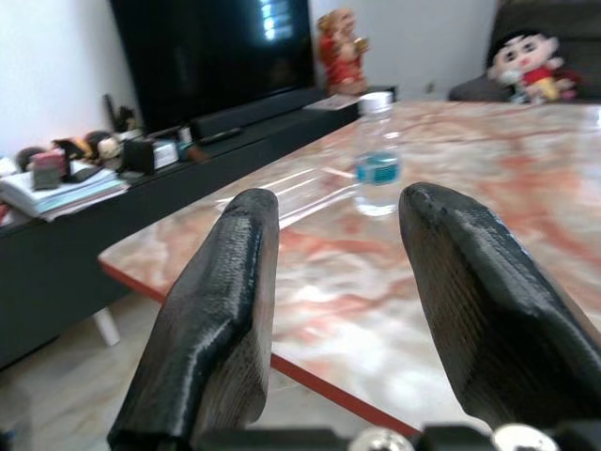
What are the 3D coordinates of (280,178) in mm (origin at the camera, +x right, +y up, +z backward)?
(-27, 67, -610)

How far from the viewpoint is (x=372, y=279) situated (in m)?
0.35

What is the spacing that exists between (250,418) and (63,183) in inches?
45.90

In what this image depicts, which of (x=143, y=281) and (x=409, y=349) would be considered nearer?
(x=409, y=349)

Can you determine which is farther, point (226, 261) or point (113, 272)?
point (113, 272)

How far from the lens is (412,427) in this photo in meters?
0.22

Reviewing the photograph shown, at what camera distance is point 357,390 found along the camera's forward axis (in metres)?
0.25

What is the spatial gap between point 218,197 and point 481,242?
0.52 m

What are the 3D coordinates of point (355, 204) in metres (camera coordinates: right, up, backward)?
(0.075, 0.022, -0.493)

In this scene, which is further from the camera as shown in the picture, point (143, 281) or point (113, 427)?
point (143, 281)

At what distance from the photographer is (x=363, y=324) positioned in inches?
11.95

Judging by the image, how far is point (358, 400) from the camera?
246mm

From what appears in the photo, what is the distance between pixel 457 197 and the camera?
80 millimetres

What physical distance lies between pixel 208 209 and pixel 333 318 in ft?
0.92

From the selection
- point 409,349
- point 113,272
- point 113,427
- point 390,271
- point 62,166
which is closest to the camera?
point 113,427

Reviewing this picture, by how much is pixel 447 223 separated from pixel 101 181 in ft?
3.79

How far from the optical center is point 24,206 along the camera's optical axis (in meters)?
1.01

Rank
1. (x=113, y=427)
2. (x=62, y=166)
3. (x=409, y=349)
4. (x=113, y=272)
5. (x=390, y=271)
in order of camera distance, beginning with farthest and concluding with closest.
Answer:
1. (x=62, y=166)
2. (x=113, y=272)
3. (x=390, y=271)
4. (x=409, y=349)
5. (x=113, y=427)

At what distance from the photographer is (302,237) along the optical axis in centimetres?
43.5

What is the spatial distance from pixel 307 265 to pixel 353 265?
0.150ft

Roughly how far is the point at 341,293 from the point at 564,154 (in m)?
0.46

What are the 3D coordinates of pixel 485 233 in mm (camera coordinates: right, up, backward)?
(33, -2, -66)

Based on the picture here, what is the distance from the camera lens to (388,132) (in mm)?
427
